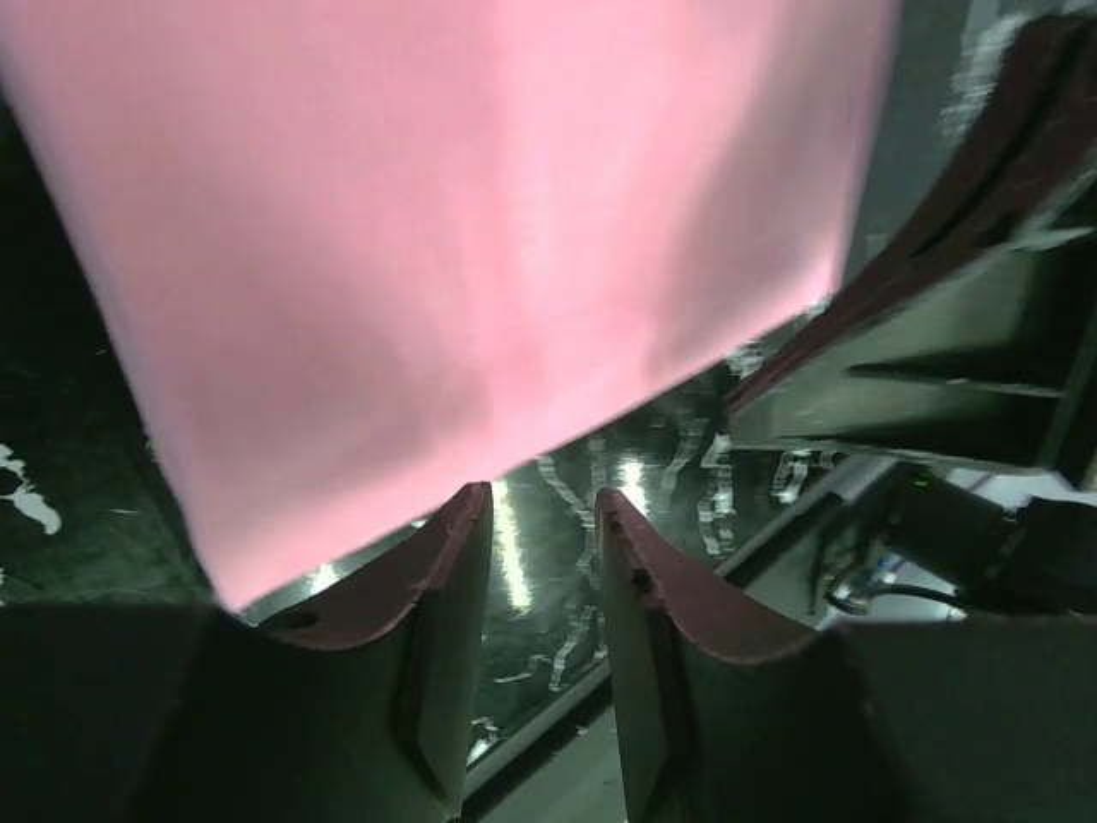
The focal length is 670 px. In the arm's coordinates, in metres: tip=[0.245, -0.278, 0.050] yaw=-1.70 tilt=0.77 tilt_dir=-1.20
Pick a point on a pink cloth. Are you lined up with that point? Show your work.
Pink cloth: at (398, 240)
Going straight down, the gripper lands at: (432, 423)
Error right in the image ≈ -0.004 m
Error up in the image ≈ 0.050 m
Image right, in the arm's axes = (cos(yaw), sin(yaw)) = (cos(-1.70), sin(-1.70)) = (-0.129, -0.992)
Image up, in the arm's axes = (-sin(yaw), cos(yaw)) = (0.992, -0.129)
Move = error right · image right + error up · image up = -0.004 · (-0.129, -0.992) + 0.050 · (0.992, -0.129) = (0.050, -0.002) m
New position = tip + move = (0.245, -0.278) + (0.050, -0.002) = (0.295, -0.280) m
Length of the move = √(0.050² + (-0.002)²) = 0.050 m
Lined up (within 0.02 m)? 0.050 ≥ 0.02, so no
